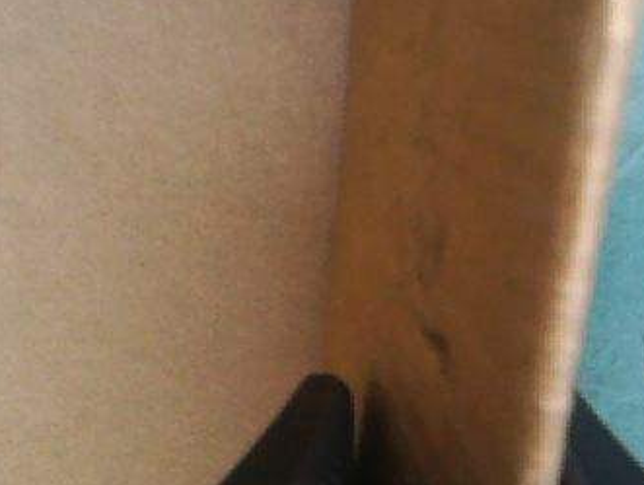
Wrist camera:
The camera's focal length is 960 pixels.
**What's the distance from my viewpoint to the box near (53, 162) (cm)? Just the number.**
17.6

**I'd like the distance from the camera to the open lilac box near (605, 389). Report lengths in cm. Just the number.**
can't see any open lilac box

